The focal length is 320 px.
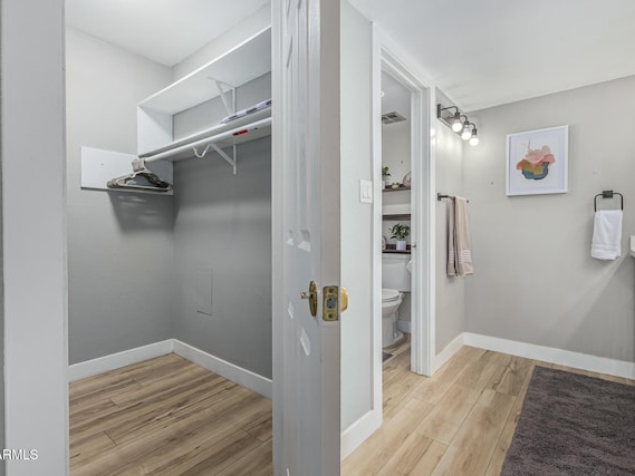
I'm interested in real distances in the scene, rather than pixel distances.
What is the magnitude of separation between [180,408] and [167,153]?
5.49 ft

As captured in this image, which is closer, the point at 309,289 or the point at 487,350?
the point at 309,289

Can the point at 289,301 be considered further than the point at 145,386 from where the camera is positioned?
No

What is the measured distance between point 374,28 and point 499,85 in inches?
53.6

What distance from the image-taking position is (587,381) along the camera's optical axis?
229 centimetres

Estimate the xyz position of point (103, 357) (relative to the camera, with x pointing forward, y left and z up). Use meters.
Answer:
(2.32, 1.57, -0.88)

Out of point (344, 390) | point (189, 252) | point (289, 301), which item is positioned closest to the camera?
point (289, 301)

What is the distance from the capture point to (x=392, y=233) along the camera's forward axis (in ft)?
11.6

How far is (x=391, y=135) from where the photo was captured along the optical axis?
3.63m

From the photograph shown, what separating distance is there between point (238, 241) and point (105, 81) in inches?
61.1

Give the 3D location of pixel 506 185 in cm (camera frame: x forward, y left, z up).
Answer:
(283, -168, 47)

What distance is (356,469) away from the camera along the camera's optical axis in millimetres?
1474

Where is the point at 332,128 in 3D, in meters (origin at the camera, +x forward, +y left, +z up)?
(0.62, -0.03, 0.21)

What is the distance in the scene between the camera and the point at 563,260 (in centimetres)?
260

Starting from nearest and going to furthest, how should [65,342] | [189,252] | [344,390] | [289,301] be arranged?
[65,342], [289,301], [344,390], [189,252]

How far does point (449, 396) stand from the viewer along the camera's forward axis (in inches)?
82.8

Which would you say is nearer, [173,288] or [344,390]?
[344,390]

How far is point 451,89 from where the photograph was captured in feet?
8.60

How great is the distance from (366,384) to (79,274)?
2.06 metres

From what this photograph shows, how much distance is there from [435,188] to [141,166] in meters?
2.26

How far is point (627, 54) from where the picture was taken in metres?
2.08

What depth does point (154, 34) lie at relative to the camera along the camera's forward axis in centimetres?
221

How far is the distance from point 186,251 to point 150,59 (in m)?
1.57
